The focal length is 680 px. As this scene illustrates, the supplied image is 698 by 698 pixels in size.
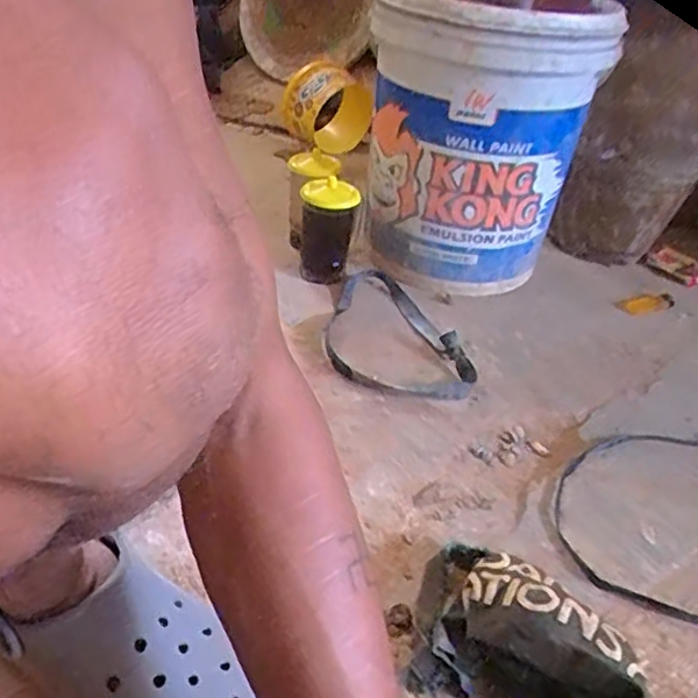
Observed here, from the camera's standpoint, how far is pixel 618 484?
69.5 centimetres

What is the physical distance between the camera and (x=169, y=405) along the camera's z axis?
148mm

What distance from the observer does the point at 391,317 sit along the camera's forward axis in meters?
0.944

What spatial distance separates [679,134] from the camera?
103.7cm

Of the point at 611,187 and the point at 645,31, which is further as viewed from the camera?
the point at 645,31

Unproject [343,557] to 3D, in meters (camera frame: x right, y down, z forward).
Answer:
(-0.003, 0.097, 0.320)

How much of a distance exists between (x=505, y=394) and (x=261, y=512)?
0.548m

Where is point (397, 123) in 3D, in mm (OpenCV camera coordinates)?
(65, -305, 917)

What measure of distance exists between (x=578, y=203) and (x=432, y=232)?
0.354m

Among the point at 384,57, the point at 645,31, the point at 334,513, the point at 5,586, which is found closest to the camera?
the point at 334,513

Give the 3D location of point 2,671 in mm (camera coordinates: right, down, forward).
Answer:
(-237, 221, 464)

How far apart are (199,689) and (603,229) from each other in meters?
0.936

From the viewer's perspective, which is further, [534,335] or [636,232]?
[636,232]

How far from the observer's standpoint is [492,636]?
1.632 ft

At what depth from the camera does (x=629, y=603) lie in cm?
56.8

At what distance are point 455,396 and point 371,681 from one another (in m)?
0.495

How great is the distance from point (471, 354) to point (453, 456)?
208 mm

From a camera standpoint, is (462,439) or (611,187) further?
(611,187)

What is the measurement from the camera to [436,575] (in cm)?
57.0

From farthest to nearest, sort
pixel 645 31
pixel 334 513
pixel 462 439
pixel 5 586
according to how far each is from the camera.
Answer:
pixel 645 31, pixel 462 439, pixel 5 586, pixel 334 513

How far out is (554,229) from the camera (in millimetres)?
1208

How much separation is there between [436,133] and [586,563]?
560 mm

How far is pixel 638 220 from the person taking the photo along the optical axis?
3.479ft
